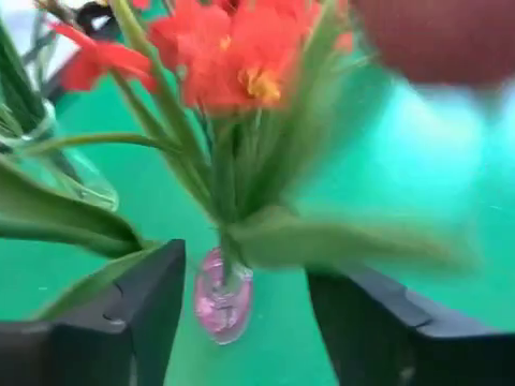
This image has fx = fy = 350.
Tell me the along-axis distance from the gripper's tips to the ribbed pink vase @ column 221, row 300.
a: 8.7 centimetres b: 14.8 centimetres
b
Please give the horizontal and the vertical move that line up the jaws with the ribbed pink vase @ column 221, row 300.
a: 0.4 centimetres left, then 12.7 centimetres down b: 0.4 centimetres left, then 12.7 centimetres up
a
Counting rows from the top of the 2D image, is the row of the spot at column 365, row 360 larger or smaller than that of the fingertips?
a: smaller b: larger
b
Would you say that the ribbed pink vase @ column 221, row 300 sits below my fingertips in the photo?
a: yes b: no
a
